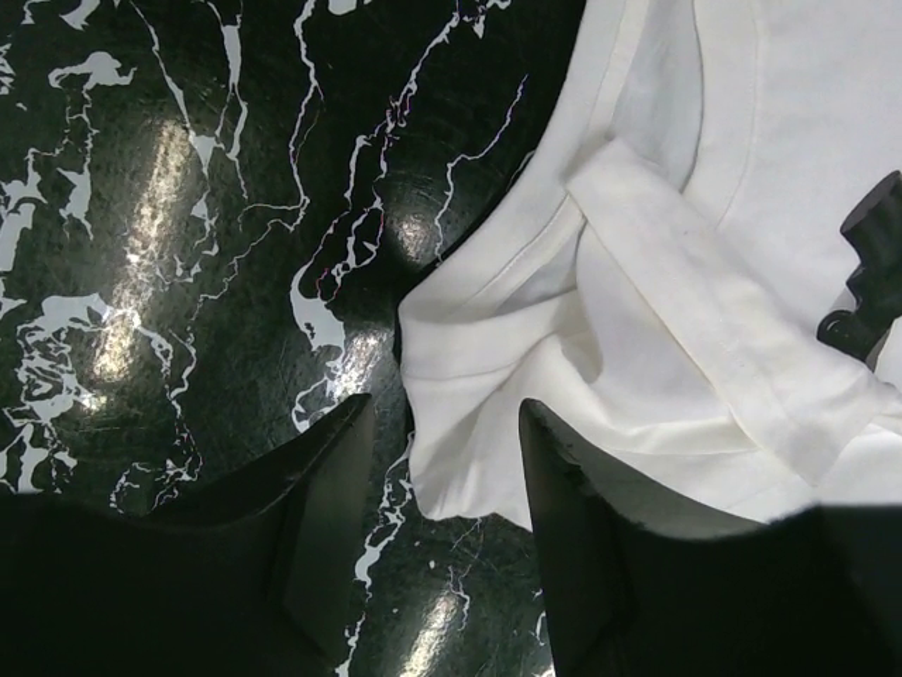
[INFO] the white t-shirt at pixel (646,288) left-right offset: right 0.076 m
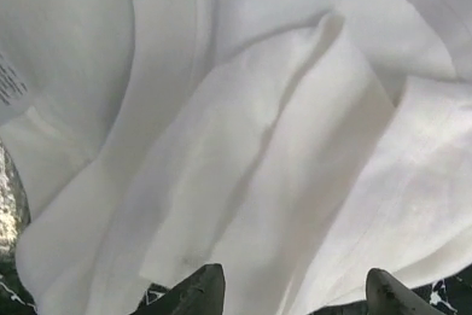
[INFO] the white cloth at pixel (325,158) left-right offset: right 0.011 m
